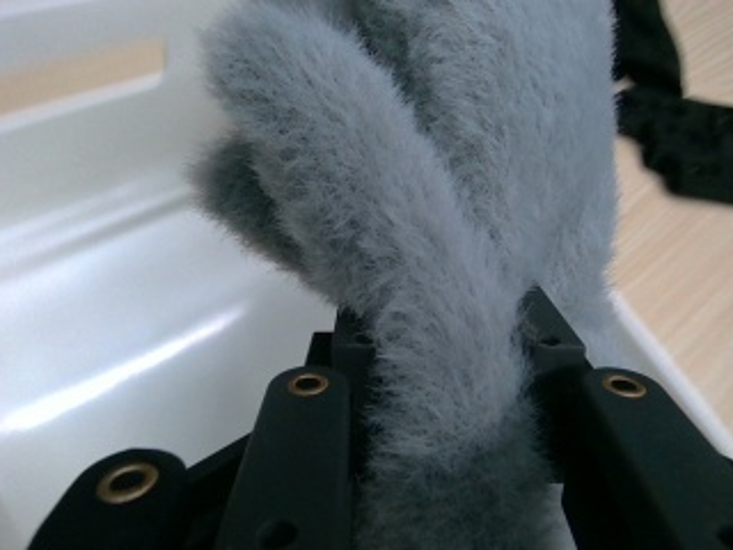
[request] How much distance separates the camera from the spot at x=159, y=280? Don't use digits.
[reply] Twenty-three centimetres.
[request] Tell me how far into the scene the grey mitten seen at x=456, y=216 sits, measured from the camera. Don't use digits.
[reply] Nine centimetres.
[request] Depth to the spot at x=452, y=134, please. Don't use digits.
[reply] Nine centimetres.
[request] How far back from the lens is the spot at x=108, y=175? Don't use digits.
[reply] Twenty-three centimetres.
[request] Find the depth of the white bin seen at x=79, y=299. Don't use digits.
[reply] Twenty-two centimetres.
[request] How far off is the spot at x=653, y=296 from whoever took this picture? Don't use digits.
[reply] Twenty-nine centimetres.
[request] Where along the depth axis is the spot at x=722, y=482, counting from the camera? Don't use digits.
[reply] Five centimetres.
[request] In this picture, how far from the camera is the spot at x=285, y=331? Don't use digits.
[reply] Twenty-four centimetres.
